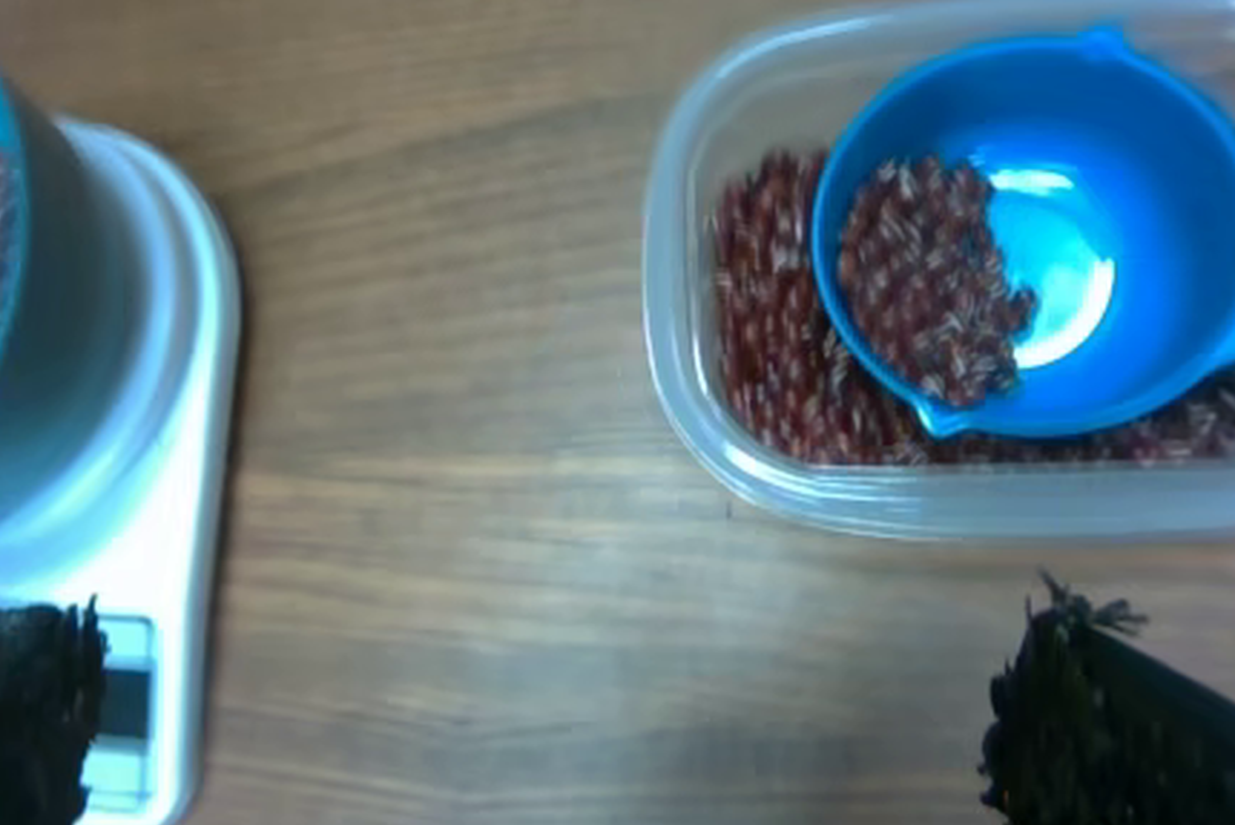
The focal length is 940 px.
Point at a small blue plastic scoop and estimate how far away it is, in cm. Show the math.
Location: (1161, 265)
Edge pixels: (1149, 409), (1153, 61)
Size in pixels = sqrt((1153 - 1149)^2 + (409 - 61)^2) = 348 px
True size ≈ 7.4 cm
Distance = focal length * true size / size in pixels = 940 * 7.4 / 348 = 20.0 cm
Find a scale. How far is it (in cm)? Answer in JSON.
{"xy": [116, 533], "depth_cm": 28.3}
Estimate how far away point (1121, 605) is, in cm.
23.9
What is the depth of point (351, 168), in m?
0.323
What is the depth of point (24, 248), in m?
0.218
